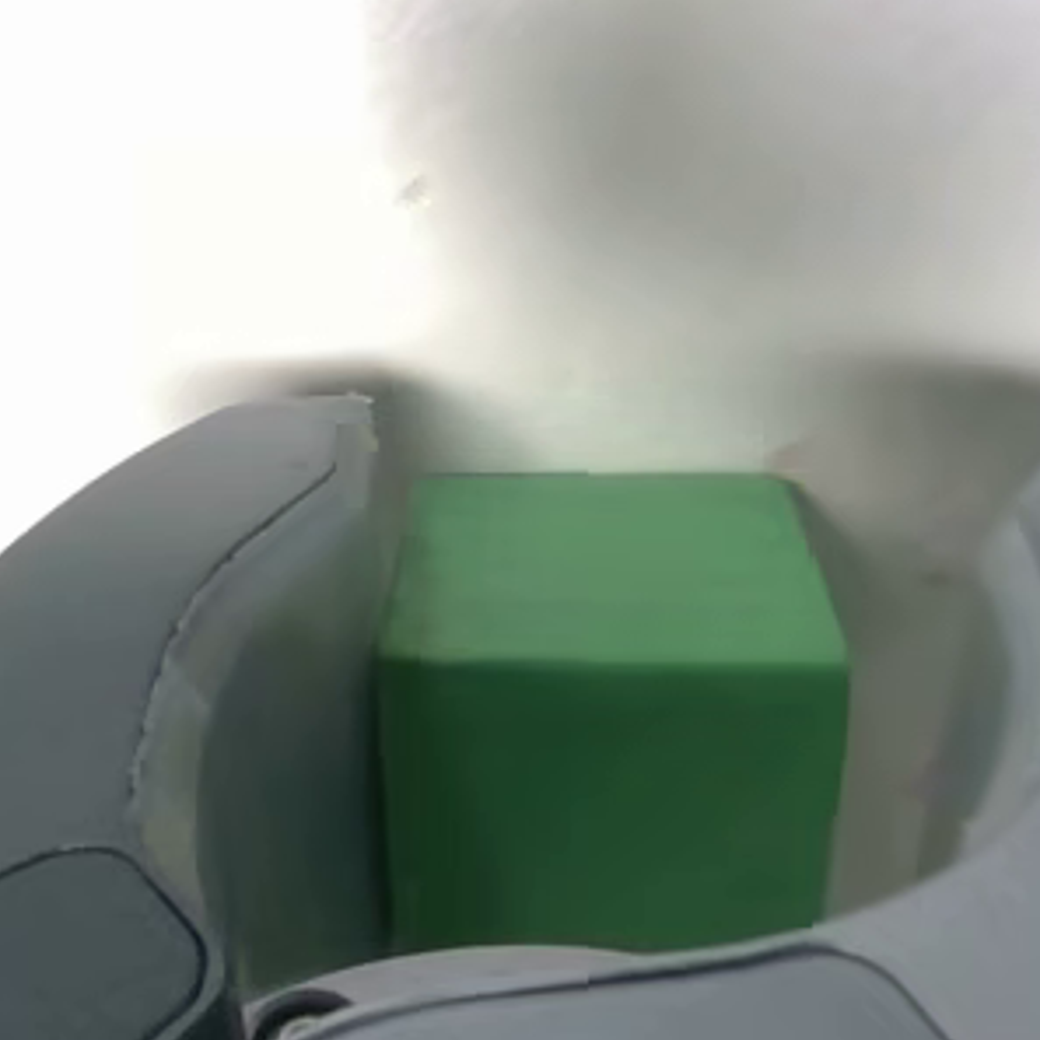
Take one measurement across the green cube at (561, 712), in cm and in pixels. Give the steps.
True size ≈ 4.0 cm
Endpoints: (379, 712), (845, 712)
Apparent size = 845 - 379 = 466 px
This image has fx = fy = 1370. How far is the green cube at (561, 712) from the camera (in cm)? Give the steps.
Distance = focal length * true size / apparent size = 1370 * 4.0 / 466 = 11.8 cm
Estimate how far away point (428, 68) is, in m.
0.134
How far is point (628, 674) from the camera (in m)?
0.116
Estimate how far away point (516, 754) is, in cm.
12.0
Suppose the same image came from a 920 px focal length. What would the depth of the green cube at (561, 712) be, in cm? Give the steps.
Distance = focal length * true size / apparent size = 920 * 4.0 / 466 = 7.9 cm
